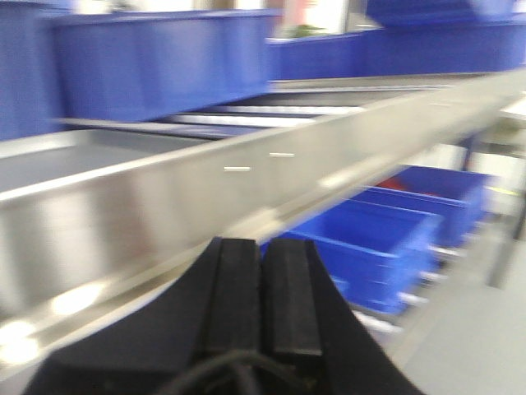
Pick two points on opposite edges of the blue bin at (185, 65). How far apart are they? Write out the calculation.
Physical size: about 40.2 cm
Endpoints: (60, 68), (268, 64)
Size in pixels = sqrt((268 - 60)^2 + (68 - 64)^2) = 208 px
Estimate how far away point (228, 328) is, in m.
0.08
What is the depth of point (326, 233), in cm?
137.4
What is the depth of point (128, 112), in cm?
64.8
